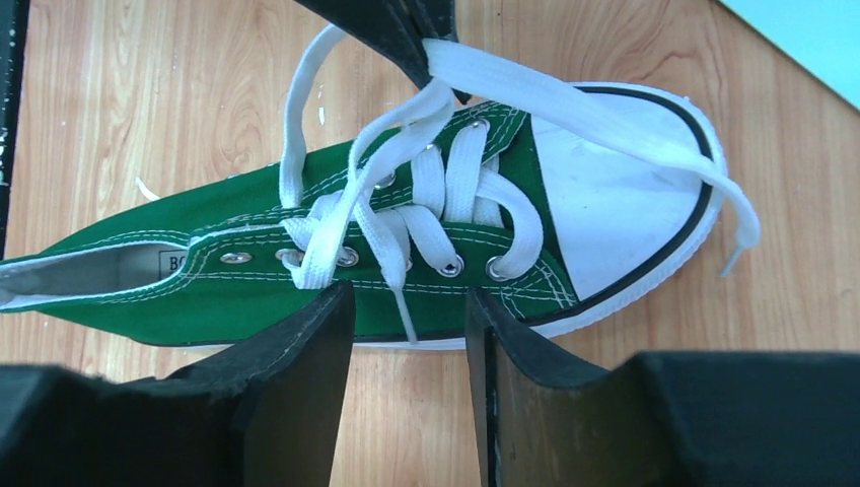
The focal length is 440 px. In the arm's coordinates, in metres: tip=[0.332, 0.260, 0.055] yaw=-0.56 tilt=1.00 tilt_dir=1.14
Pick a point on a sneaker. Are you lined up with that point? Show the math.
Sneaker: pixel (183, 289)
Going straight down, the gripper lands at: (408, 293)
Gap right in the picture ≈ -0.082 m
Gap up in the picture ≈ 0.001 m
Picture right, in the arm's axes = (cos(yaw), sin(yaw)) = (cos(-0.56), sin(-0.56)) = (0.847, -0.531)
Picture up, in the arm's axes = (-sin(yaw), cos(yaw)) = (0.531, 0.847)
Move = gap right × picture right + gap up × picture up = -0.082 × (0.847, -0.531) + 0.001 × (0.531, 0.847) = (-0.069, 0.044) m
New position = tip + move = (0.332, 0.260) + (-0.069, 0.044) = (0.263, 0.304) m
Distance to move = √((-0.069)² + 0.044²) = 0.082 m
Lined up (within 0.02 m)? 0.082 ≥ 0.02, so no
